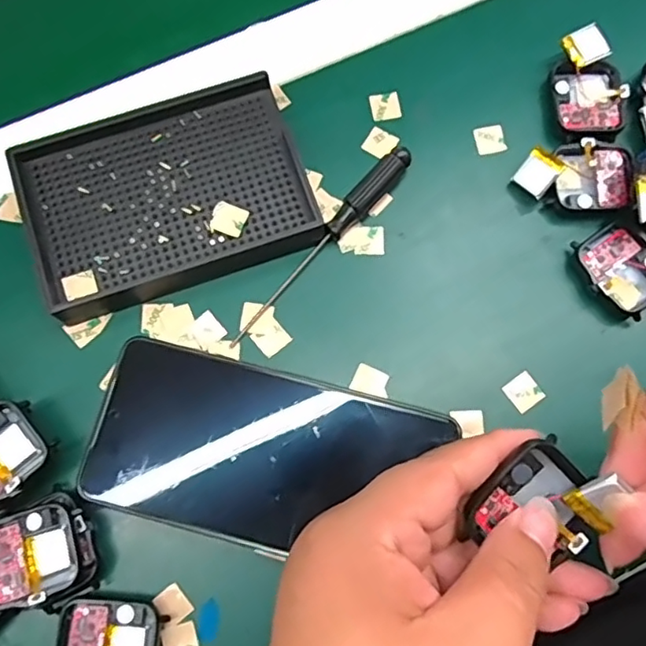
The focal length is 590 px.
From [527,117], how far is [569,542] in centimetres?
22.3

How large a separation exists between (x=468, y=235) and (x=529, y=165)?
0.154 feet

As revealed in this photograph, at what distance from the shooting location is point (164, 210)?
294 millimetres

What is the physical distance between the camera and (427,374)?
0.290 metres

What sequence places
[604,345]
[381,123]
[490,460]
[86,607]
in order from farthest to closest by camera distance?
1. [381,123]
2. [604,345]
3. [86,607]
4. [490,460]

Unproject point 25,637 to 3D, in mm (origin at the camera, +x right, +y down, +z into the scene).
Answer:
(-133, 141, 263)

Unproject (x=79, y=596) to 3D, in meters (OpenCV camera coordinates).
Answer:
(-0.107, 0.120, 0.257)

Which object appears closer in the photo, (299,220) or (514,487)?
(514,487)

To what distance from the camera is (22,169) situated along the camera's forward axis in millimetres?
295

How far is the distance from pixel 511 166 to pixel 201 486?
0.226 m

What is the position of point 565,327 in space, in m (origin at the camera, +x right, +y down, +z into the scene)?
(0.121, 0.002, 0.294)

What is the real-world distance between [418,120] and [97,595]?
28.4 centimetres

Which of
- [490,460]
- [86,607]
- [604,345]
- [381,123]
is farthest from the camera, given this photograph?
[381,123]

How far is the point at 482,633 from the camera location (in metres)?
0.158

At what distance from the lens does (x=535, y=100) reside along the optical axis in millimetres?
324

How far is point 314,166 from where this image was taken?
0.316 meters

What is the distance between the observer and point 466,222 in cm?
30.8

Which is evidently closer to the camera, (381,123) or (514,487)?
(514,487)

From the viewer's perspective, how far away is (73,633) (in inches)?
10.02

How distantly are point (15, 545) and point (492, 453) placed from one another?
0.673 ft

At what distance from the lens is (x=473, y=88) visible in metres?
0.328

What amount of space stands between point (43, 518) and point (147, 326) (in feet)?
0.319
